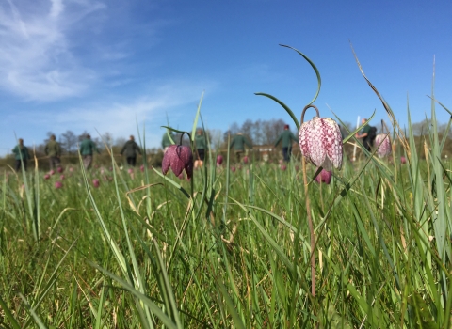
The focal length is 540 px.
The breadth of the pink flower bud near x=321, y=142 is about 3.4 cm.
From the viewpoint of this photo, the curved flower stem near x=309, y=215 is 41.0 cm away.
